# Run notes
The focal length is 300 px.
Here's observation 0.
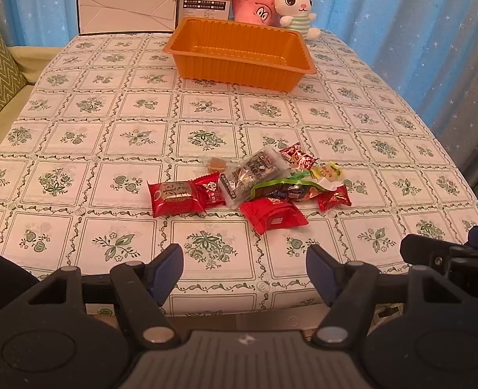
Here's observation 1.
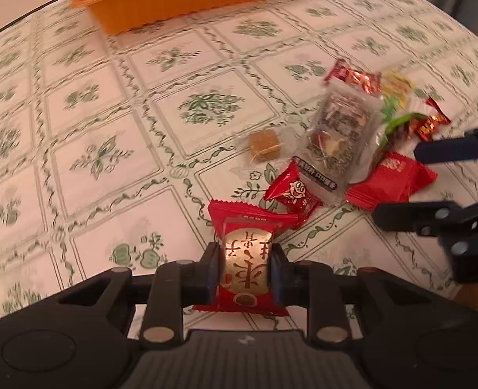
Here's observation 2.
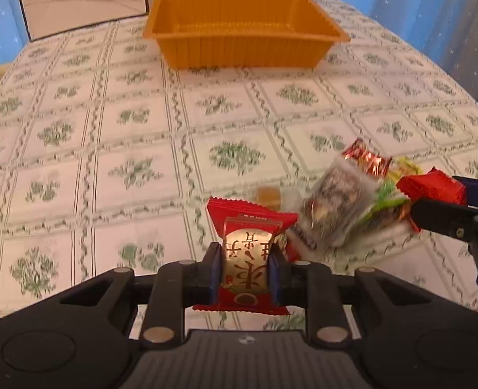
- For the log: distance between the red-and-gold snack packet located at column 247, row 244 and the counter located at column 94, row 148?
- 22.8 centimetres
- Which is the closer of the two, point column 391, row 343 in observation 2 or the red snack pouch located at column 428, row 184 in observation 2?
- Point column 391, row 343 in observation 2
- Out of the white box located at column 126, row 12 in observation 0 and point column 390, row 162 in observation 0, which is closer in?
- Point column 390, row 162 in observation 0
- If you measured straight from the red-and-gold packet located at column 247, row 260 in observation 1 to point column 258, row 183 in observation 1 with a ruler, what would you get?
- 8.0 centimetres
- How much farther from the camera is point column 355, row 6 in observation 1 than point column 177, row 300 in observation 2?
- 25.9 centimetres
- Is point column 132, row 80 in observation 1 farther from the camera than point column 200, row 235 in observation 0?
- Nope
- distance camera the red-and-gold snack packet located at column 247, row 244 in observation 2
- 13.9 centimetres
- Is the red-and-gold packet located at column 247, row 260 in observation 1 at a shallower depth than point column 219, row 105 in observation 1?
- Yep
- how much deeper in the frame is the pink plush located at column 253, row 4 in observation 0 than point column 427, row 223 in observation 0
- 30.2 centimetres
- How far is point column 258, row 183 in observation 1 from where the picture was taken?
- 20.5 centimetres
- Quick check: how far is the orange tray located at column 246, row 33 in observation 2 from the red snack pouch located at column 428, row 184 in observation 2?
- 27.5 centimetres
